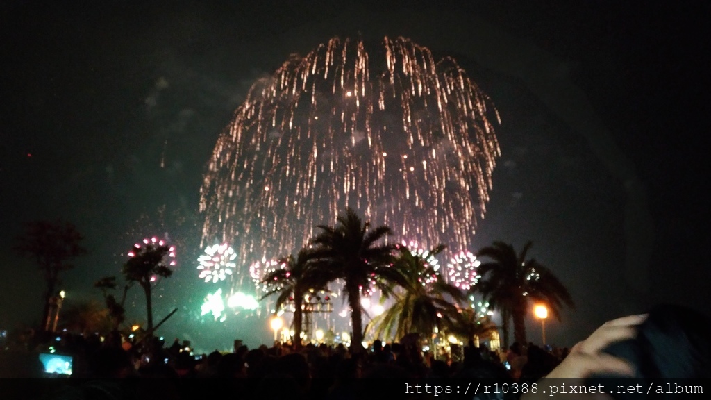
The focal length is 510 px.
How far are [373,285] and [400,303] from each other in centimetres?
238

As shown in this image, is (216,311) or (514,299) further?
(216,311)

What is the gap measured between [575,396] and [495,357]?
13.3 m

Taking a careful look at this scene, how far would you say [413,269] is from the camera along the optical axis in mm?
28703

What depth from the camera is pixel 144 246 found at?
28.8m

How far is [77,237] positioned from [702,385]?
3569 centimetres

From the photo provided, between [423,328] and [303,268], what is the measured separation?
27.0 feet

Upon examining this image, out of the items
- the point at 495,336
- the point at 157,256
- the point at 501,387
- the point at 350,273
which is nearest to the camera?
the point at 501,387

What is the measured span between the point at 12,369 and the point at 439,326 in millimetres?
21503

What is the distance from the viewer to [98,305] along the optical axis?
223 ft

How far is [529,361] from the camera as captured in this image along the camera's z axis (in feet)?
23.0

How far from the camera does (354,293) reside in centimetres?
2392

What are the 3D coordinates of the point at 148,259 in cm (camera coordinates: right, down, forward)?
(-1140, 327, 2783)

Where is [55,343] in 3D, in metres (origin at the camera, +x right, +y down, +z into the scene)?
(-6.23, 2.98, 10.50)

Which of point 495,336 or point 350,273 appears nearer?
point 350,273

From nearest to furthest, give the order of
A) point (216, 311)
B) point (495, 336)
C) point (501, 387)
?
point (501, 387) → point (495, 336) → point (216, 311)

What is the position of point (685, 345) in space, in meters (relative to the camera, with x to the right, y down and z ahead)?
(0.86, 0.38, 1.33)

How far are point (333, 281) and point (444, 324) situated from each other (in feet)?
24.0

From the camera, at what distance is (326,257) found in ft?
79.9

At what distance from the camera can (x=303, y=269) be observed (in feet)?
99.1

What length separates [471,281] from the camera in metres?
55.4

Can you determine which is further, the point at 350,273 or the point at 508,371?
the point at 350,273

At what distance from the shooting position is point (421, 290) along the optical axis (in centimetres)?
2836
